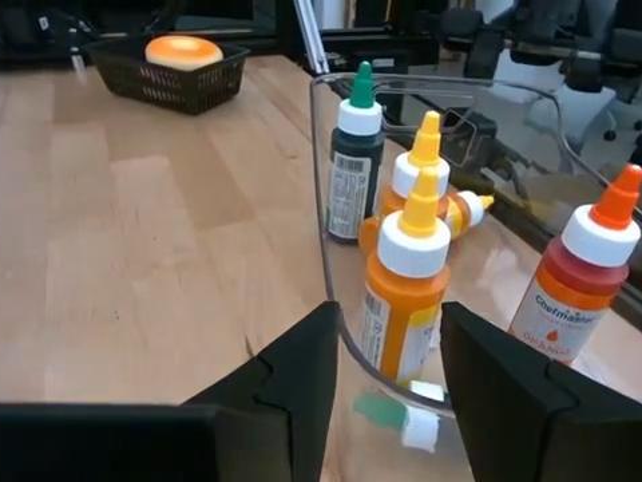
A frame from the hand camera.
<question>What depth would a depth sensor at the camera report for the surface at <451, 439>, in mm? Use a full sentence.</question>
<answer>The distance from the camera to the surface at <451, 439> is 205 mm.</answer>
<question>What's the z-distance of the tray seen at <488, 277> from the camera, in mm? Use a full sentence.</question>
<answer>From the look of it, the tray seen at <488, 277> is 302 mm from the camera.</answer>
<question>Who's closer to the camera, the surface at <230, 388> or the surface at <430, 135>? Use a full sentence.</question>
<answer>Between the surface at <230, 388> and the surface at <430, 135>, the lens is nearest to the surface at <230, 388>.</answer>
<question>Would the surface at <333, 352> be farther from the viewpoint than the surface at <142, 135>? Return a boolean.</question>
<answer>false</answer>
